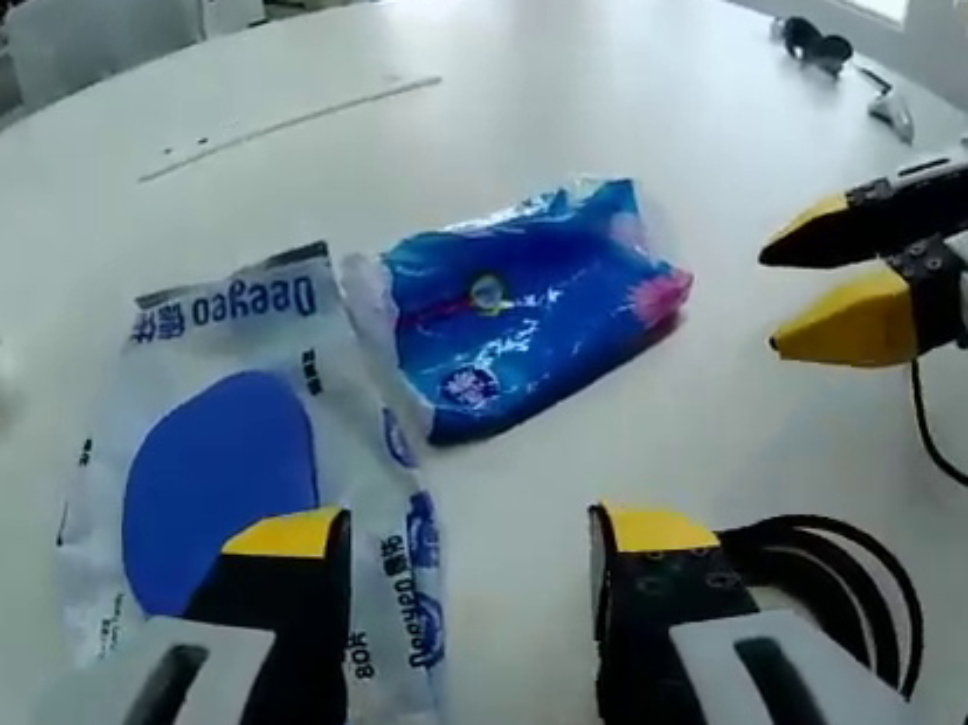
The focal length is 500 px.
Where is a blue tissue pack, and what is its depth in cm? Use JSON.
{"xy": [524, 300], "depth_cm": 20.3}
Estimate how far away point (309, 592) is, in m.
0.07
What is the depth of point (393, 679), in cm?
10.6
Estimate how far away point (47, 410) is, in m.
0.17
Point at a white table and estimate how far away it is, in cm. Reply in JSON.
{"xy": [595, 125], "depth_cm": 37.0}
